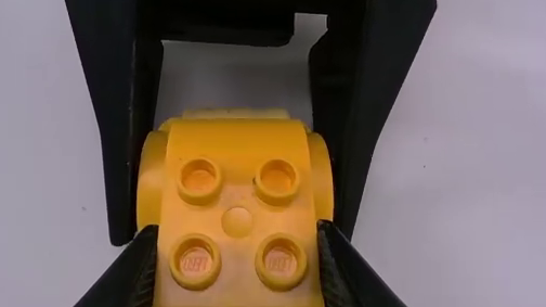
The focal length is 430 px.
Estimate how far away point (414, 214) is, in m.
0.143
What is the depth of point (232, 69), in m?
0.175
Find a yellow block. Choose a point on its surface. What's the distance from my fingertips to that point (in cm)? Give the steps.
Where the fingertips would meet: pixel (237, 247), depth ≈ 9.5 cm
Yellow block: pixel (234, 189), depth ≈ 9.3 cm
Forward = object depth − fingertip depth = 9.3 − 9.5 = -0.2 cm
Right of the fingertips ≈ -0.1 cm
Down from the fingertips ≈ -1.4 cm
Distance = √(forward² + right² + down²) = √((-0.2)² + (-0.1)² + (-1.4)²) = 1.4 cm
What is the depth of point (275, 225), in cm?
8.9
